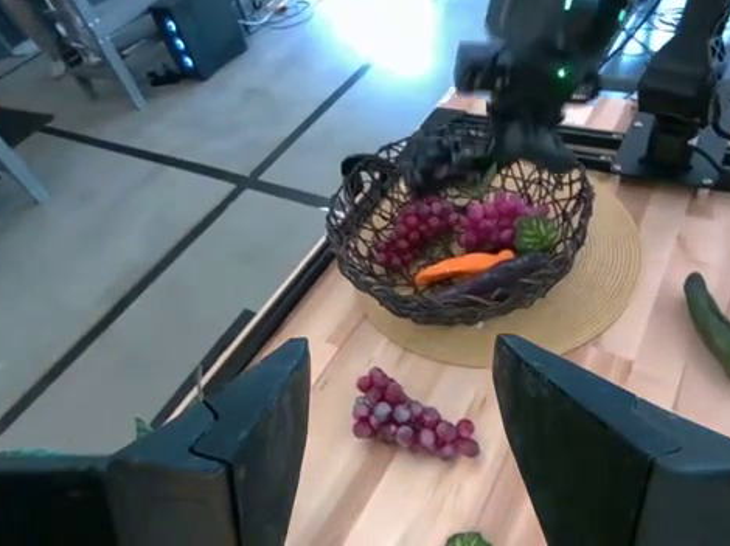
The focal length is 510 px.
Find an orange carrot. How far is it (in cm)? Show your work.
Location: (465, 266)
Edges: (417, 277), (512, 253)
Span in the image = sqrt((512 - 417)^2 + (277 - 253)^2) = 98 px
Physical span ≈ 11.7 cm
Distance from the camera = focal length * physical span / span in the image = 510 * 11.7 / 98 = 60.9 cm
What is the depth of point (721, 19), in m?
0.545
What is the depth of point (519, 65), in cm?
42.7
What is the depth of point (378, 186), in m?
0.773
